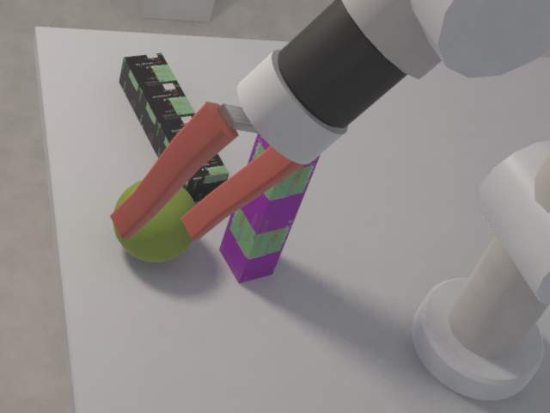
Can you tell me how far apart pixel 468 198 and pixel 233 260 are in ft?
1.077

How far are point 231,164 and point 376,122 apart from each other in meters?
0.214

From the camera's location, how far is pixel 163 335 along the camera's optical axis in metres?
0.988

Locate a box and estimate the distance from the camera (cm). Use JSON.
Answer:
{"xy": [165, 114], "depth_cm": 113.4}

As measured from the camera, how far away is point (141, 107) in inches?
45.67

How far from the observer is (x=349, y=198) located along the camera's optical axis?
117.6cm

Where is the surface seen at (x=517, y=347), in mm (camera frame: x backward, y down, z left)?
(-1030, 139, -240)

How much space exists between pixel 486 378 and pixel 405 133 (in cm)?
37.5

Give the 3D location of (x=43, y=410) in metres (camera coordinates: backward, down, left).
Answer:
(-1.638, 0.320, 0.363)

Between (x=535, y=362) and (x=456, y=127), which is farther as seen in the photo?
(x=456, y=127)

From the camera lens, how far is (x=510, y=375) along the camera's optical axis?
1.016 meters

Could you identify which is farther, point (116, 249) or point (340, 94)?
point (116, 249)

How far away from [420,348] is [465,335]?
0.157 ft

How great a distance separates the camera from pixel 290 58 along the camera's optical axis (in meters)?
0.621

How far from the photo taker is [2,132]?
2.014 m

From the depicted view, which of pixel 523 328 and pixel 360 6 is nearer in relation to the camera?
pixel 360 6

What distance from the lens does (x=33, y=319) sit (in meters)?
1.746

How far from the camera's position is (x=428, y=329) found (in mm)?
1029
